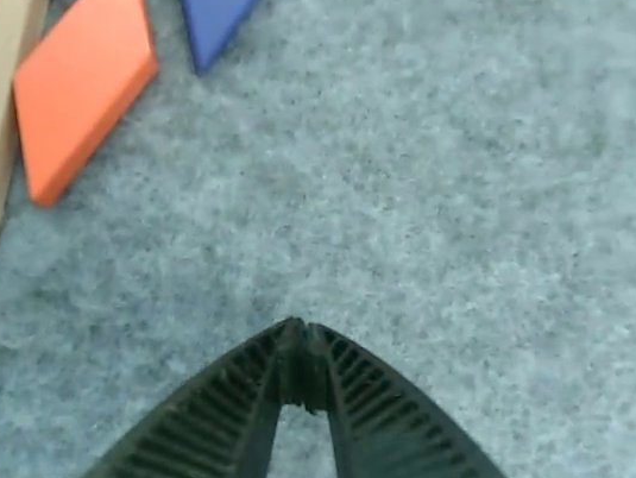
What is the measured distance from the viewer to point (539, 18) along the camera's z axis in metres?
0.157

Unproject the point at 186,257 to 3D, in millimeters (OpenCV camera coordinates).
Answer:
(-34, 5, 140)

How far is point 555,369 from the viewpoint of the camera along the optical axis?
139 mm

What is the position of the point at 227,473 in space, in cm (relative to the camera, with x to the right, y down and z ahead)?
(-1.4, 3.5, 8.2)

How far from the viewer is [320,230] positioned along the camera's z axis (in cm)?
14.3

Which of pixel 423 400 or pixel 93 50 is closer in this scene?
pixel 423 400

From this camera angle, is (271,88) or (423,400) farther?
(271,88)

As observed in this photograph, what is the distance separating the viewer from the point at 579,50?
15.5cm

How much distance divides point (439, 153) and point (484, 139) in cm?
1.4

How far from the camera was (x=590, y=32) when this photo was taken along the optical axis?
0.157 metres

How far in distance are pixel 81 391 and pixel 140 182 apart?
0.176 ft

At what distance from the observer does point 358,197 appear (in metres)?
0.145

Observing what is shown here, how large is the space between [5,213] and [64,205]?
0.048 ft

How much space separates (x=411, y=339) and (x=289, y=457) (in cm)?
4.2

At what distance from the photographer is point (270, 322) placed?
0.138 m

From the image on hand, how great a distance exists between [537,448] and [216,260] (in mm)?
95

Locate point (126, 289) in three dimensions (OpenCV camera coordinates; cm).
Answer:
(-4.8, 1.3, 13.8)

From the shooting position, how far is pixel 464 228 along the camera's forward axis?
0.475ft

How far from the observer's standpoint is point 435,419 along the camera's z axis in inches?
3.67
